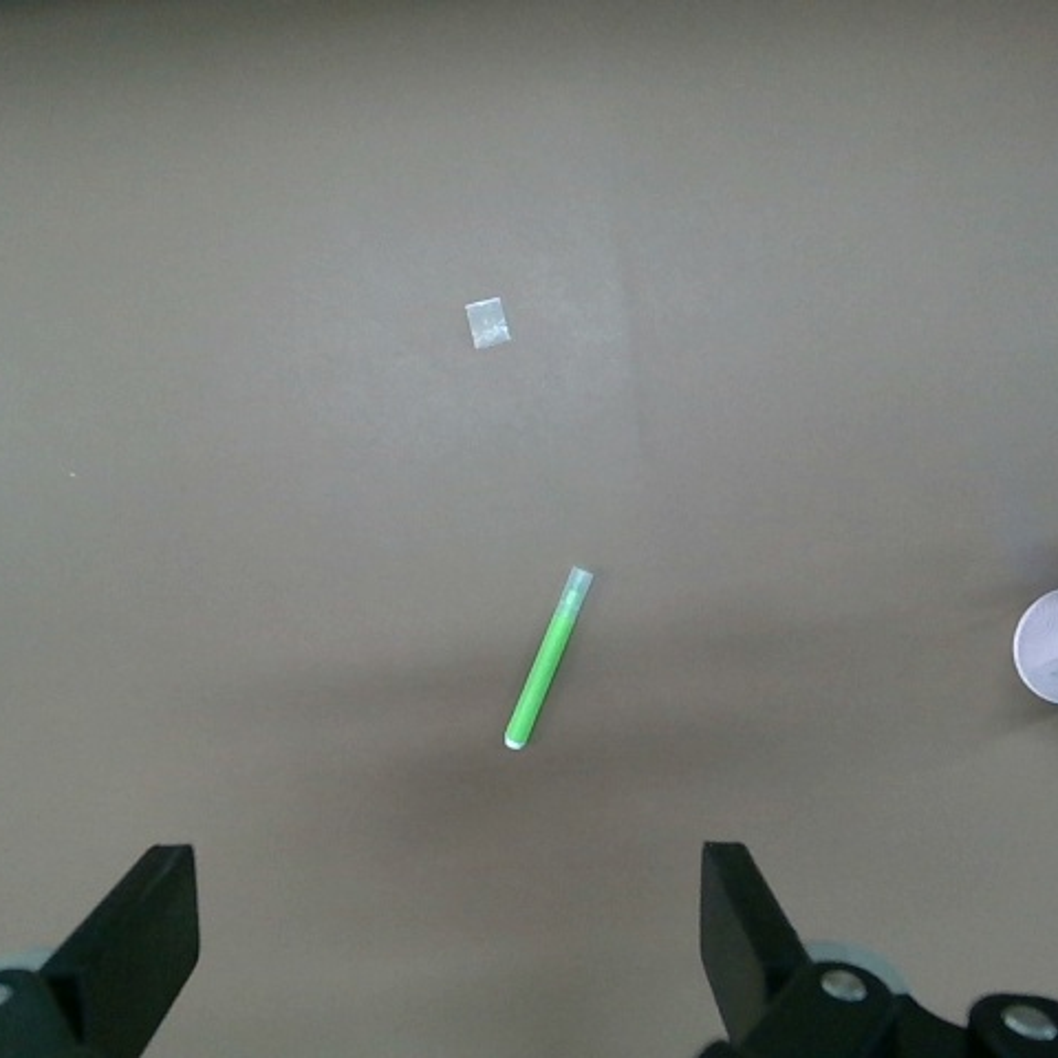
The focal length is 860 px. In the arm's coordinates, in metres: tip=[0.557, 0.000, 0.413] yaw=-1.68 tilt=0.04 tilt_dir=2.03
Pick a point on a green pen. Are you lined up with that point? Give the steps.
Green pen: at (565, 618)
Where the gripper would land: (512, 561)
Gap right in the picture ~ 0.034 m
Gap up in the picture ~ -0.037 m
Picture right, in the arm's axes = (cos(yaw), sin(yaw)) = (cos(-1.68), sin(-1.68)) = (-0.109, -0.994)
Picture up, in the arm's axes = (-sin(yaw), cos(yaw)) = (0.994, -0.109)
Move = gap right * picture right + gap up * picture up = 0.034 * (-0.109, -0.994) + (-0.037) * (0.994, -0.109) = (-0.040, -0.030) m
Goal = tip + move = (0.557, 0.000) + (-0.040, -0.030) = (0.517, -0.030) m
Length of the move = sqrt((-0.040)**2 + (-0.030)**2) = 0.050 m
Lined up (within 0.02 m)? 0.050 >= 0.02, so no
